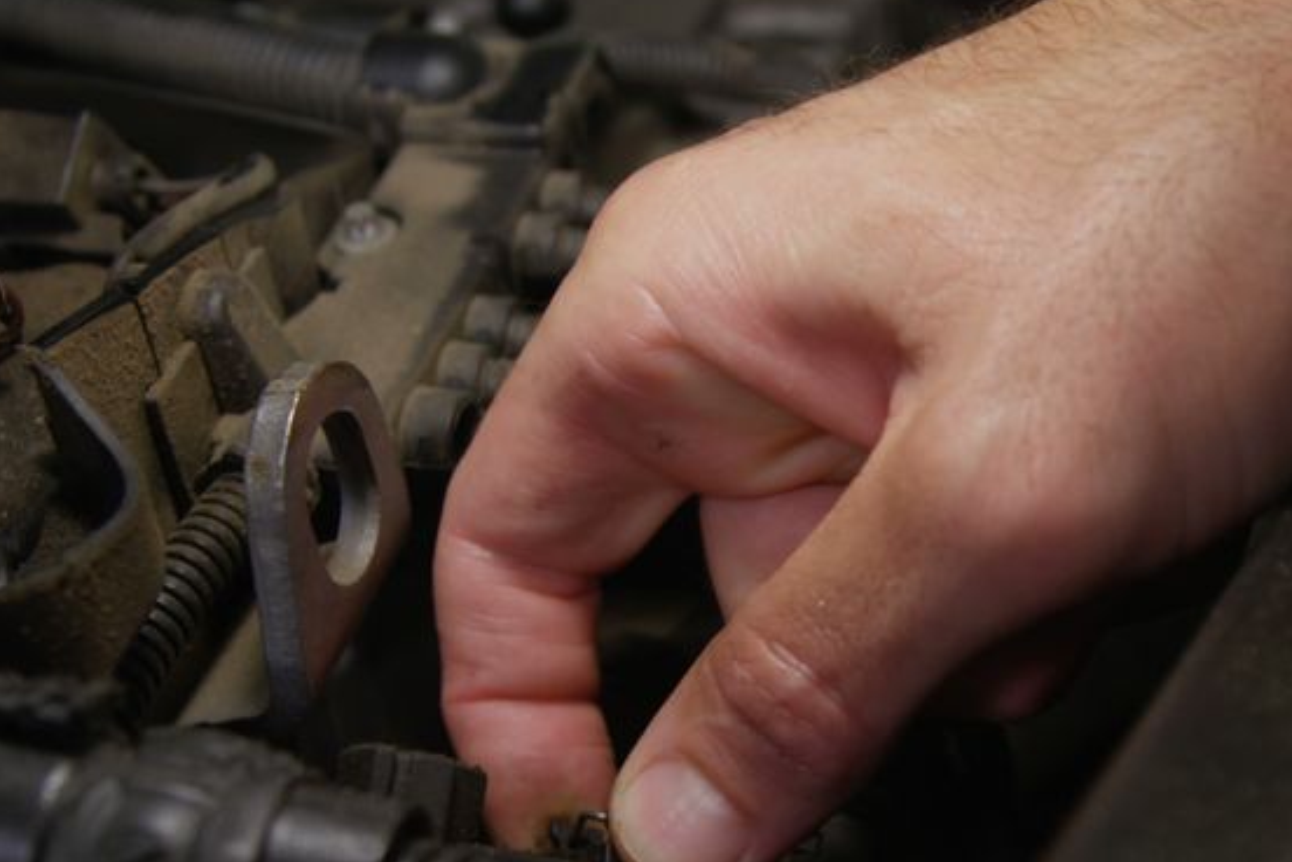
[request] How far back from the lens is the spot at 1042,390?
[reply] approx. 26.2 centimetres
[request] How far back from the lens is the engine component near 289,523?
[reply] approx. 28.0 centimetres
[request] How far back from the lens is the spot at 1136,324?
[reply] approx. 26.4 centimetres
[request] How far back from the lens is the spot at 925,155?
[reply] approx. 28.7 centimetres
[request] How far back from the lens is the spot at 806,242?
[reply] approx. 28.8 centimetres
